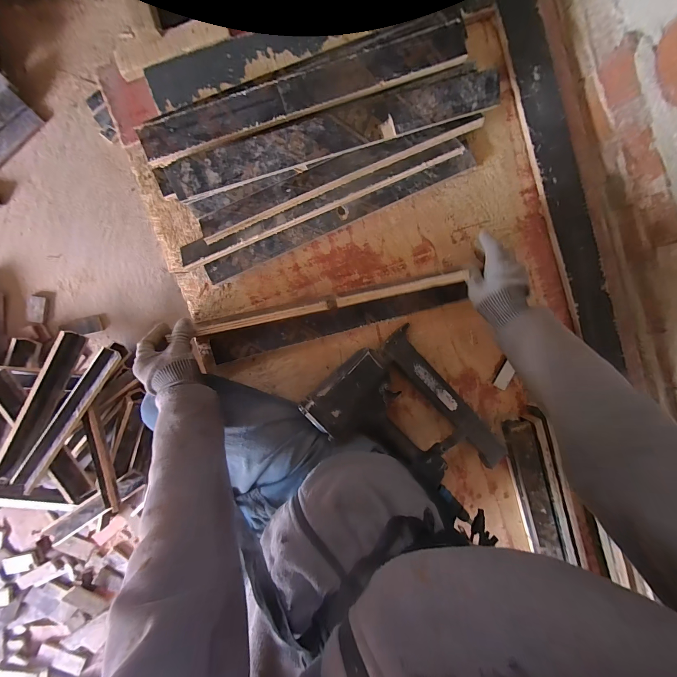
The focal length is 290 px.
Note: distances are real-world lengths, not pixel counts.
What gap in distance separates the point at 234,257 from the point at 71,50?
127.9cm

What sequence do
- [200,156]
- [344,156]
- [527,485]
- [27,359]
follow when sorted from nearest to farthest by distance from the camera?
[200,156], [344,156], [527,485], [27,359]

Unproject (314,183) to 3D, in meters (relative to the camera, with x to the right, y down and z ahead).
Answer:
(-0.040, -0.259, 0.488)

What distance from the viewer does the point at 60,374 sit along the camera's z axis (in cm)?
98.9

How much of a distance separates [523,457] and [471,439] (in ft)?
0.393

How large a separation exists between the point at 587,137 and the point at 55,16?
1715 mm

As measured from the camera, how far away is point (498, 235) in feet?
1.776

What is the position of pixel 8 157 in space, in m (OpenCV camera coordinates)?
(-1.174, -0.644, 1.042)

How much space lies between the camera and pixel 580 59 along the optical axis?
20.28 inches

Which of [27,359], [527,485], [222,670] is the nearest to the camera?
[222,670]

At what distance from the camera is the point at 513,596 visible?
18.3 cm

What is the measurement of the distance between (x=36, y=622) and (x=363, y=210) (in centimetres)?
192.7

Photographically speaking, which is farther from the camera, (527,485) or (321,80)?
(527,485)

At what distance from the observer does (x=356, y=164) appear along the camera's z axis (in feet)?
1.609

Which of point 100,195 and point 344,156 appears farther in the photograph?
point 100,195

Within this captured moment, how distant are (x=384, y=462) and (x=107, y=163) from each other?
1.420 metres

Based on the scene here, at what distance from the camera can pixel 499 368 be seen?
56.3 cm

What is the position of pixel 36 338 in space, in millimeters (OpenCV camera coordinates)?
(-1133, 1, 1096)

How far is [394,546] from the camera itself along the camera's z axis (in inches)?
13.59

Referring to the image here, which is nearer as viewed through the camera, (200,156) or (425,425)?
(200,156)

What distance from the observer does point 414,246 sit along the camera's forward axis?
1.755 ft

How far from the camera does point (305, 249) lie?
52.6 centimetres

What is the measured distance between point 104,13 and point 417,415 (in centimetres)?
170.4
